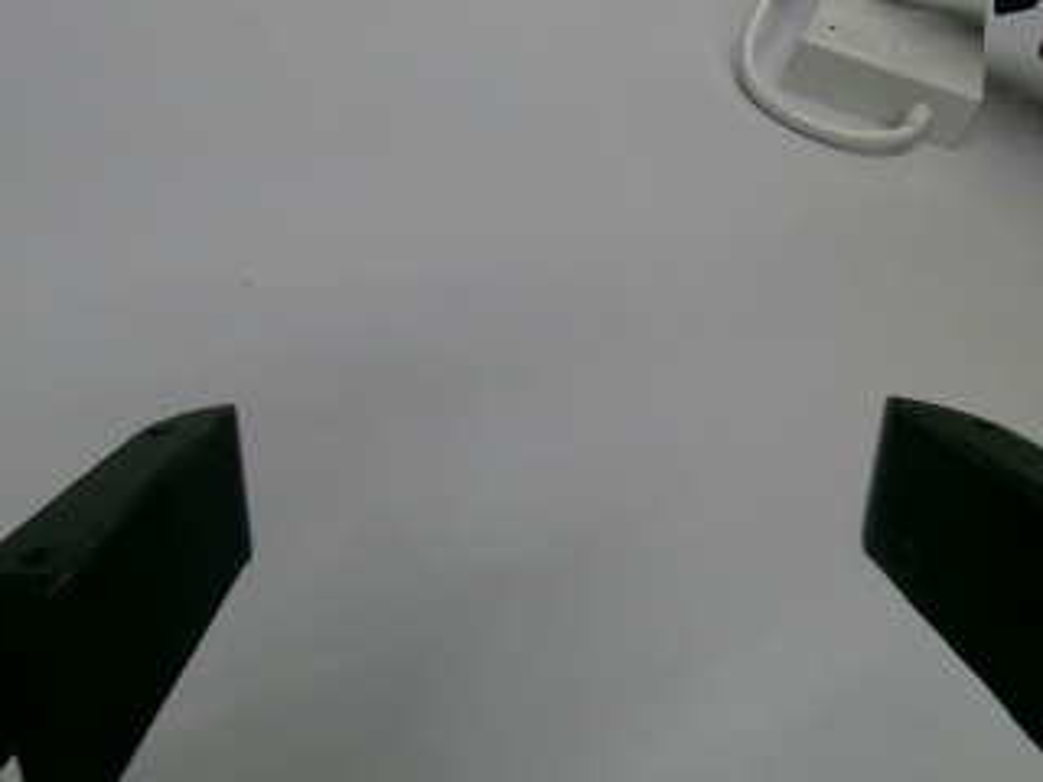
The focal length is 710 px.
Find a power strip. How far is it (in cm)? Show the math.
Position in the image: (888, 57)
Opposite edges: (790, 66), (982, 74)
Apparent span = √((982 - 790)² + (74 - 66)²) = 192 px
Physical span ≈ 9.2 cm
Distance from the camera = focal length · physical span / apparent span = 710 · 9.2 / 192 = 34.0 cm
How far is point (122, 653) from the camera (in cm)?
6.8
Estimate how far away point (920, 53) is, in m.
0.34
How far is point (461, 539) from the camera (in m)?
0.17
